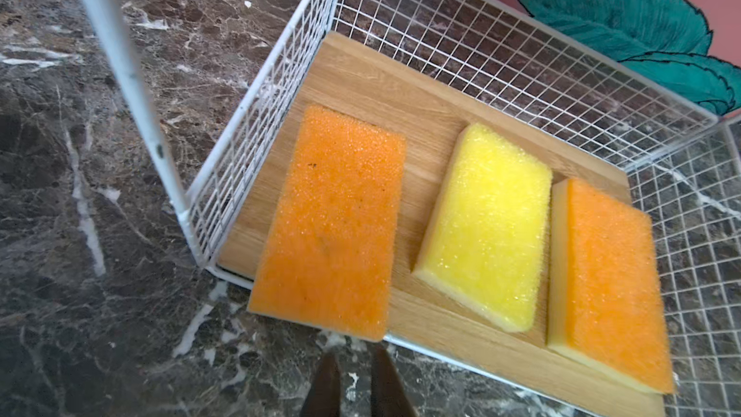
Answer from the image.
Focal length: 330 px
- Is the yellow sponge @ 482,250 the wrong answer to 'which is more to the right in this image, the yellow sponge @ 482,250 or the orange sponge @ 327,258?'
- no
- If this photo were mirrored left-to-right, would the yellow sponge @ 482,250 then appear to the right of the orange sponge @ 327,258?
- no
